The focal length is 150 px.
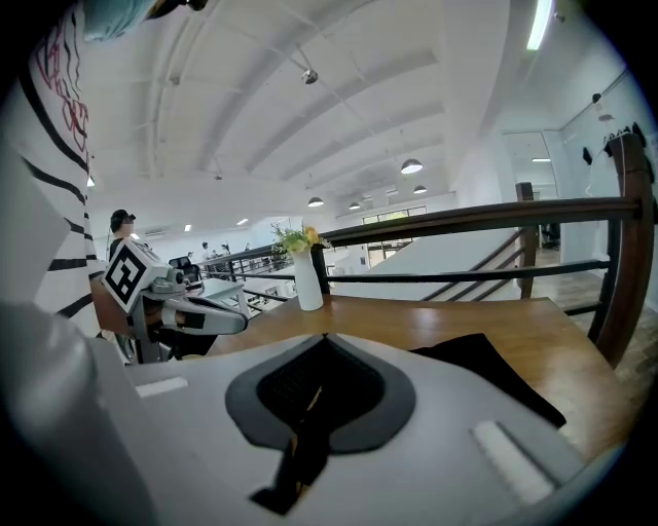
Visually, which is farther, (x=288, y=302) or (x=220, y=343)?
(x=288, y=302)

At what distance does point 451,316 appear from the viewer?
0.347 meters

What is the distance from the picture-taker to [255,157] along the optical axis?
3.323m

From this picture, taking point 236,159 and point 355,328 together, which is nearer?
point 355,328

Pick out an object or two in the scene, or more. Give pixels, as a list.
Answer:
- bag (492,375)

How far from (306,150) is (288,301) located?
4063 millimetres

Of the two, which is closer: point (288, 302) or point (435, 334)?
point (435, 334)

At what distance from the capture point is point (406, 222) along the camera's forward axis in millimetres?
517

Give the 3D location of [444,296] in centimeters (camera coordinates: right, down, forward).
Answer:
(136.2, 43.4, 152.9)

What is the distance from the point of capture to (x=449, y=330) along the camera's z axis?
0.993 feet

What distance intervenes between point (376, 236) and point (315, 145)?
12.766 ft

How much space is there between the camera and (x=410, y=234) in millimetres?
528

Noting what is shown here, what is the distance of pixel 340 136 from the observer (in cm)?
307.6

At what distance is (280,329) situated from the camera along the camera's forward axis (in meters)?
0.484

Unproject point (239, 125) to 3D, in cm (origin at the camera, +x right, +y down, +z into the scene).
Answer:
(-175.1, -265.4, 227.4)

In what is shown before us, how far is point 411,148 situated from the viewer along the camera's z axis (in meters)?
3.274

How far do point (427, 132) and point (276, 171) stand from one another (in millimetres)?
4108

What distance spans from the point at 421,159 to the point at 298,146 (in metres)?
3.423
